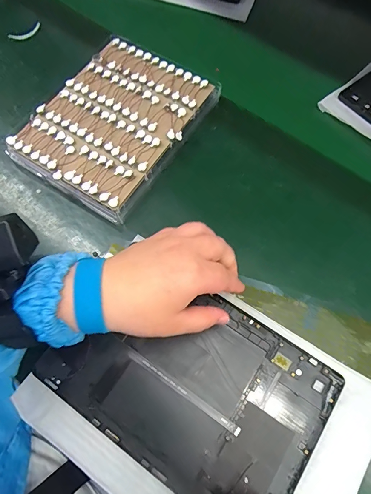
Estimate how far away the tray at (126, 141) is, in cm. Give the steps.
Opposite edges: (163, 57), (58, 189)
Actual size: about 20.2 cm
Size in the image = sqrt((163 - 58)^2 + (189 - 57)^2) = 169 px
Focal length: about 330 px
Distance = focal length * actual size / size in the image = 330 * 20.2 / 169 = 39.4 cm
